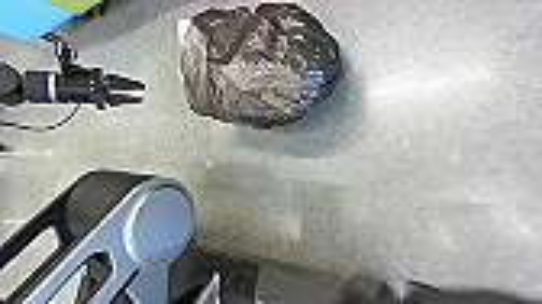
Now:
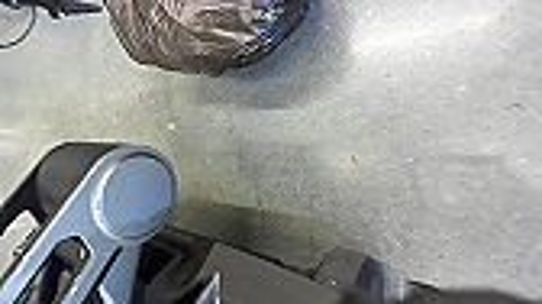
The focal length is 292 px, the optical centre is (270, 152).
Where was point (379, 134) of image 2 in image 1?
[391, 184]
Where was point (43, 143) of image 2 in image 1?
[75, 168]
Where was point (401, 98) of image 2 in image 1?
[409, 158]
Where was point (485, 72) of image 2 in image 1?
[472, 145]
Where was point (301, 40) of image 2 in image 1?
[330, 106]
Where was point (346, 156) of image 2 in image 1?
[365, 200]
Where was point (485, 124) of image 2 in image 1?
[472, 183]
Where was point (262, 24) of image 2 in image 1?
[308, 99]
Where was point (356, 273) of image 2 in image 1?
[376, 294]
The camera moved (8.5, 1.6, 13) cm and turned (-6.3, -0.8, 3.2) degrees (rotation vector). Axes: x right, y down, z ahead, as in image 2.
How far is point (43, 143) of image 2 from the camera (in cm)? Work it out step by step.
Match in image 1: (75, 168)
Lens distortion: small
With the camera's turn undone = (75, 168) rotated by (6.3, 0.8, -3.2) degrees = (82, 147)
Disparity in x = 82 - 43 = 39 px
Pixels from centre = 82 - 270 = -188 px
Depth = (focal length * move right - pixels from centre * move ahead) / disparity = (292 * 8.5 - (-188) * 13) / 39 = (2482 - (-2444)) / 39 = 4926 / 39 = 126.3 cm
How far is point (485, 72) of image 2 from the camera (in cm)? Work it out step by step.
Match in image 1: (472, 145)
Lens distortion: small
With the camera's turn undone = (472, 145) rotated by (6.3, 0.8, -3.2) degrees = (479, 101)
Disparity in y = 101 - 72 = 29 px
Pixels from centre = 101 - 152 = -51 px
Depth = (focal length * move down - pixels from centre * move ahead) / disparity = (292 * 1.6 - (-51) * 13) / 29 = (467.2 - (-663)) / 29 = 1130.2 / 29 = 39.0 cm
